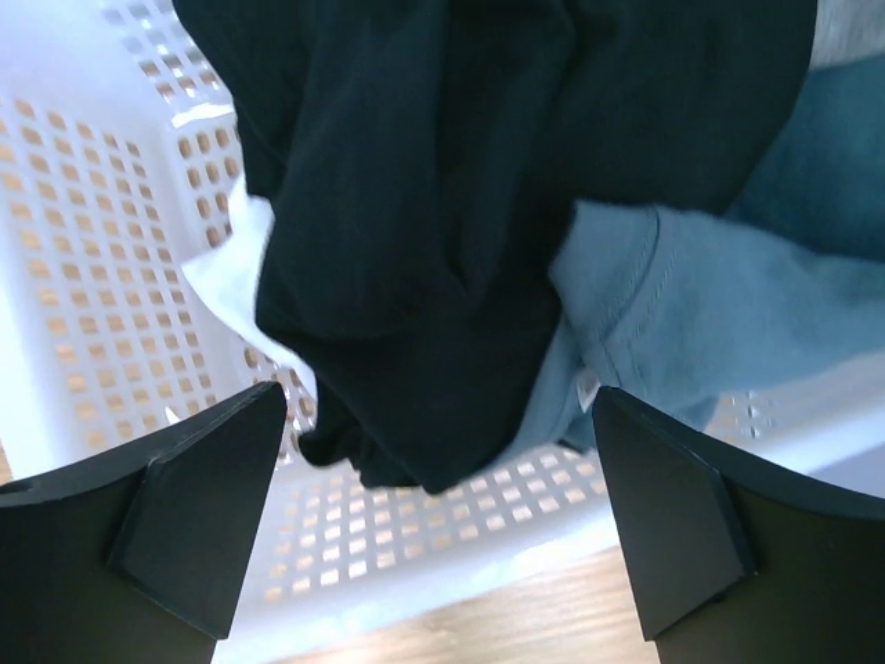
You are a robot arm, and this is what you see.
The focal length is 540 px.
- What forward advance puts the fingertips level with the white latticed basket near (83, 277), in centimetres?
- 6.1 centimeters more.
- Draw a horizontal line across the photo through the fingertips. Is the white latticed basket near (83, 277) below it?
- No.
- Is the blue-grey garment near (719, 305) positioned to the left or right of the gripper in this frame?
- The answer is right.
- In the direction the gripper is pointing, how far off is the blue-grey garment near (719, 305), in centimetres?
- It's 3.3 centimeters.
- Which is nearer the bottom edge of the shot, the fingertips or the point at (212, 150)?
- The fingertips are closer to the bottom edge than the point at (212, 150).
